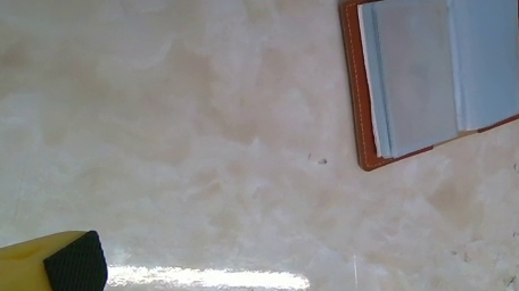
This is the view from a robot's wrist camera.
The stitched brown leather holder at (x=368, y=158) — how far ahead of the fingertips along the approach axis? 0.157m forward.
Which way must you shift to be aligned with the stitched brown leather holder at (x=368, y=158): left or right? It's right for the stitched brown leather holder at (x=368, y=158).
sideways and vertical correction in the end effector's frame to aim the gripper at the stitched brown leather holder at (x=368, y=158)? The sideways and vertical offset from the gripper's axis to the stitched brown leather holder at (x=368, y=158) is 0.028m right and 0.082m down.
